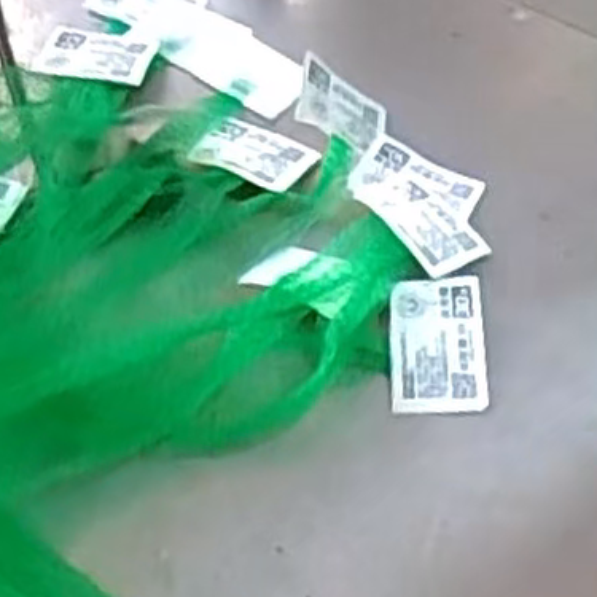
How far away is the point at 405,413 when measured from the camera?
51.2 cm

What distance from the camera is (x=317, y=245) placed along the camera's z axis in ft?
1.821

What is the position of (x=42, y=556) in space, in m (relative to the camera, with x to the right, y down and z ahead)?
(-0.103, 0.103, 0.484)

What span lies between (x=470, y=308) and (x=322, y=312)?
6.9 cm

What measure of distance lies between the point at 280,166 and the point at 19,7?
0.678ft

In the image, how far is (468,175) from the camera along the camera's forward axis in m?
0.576

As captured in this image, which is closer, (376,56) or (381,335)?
(381,335)

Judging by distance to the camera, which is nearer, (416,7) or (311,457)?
(311,457)

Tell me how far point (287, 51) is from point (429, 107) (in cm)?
8.9

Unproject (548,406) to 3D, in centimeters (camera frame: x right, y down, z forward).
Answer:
(11.0, 4.7, 50.9)

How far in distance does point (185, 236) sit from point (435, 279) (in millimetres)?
125

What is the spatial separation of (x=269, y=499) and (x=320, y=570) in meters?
0.039

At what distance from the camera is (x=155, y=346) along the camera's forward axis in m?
0.498

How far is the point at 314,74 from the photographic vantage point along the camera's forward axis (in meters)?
0.568

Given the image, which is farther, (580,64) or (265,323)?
(580,64)

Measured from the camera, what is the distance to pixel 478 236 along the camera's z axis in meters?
0.550

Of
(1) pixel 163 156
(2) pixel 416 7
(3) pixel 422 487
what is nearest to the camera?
(3) pixel 422 487

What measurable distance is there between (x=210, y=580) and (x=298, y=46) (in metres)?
0.291

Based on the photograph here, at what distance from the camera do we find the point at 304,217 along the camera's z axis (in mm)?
562

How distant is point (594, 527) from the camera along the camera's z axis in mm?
490

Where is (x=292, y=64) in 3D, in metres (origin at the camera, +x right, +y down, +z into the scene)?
(-0.004, -0.129, 0.622)

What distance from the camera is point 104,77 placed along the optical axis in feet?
2.019

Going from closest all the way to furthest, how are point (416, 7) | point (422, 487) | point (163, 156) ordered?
point (422, 487) < point (163, 156) < point (416, 7)
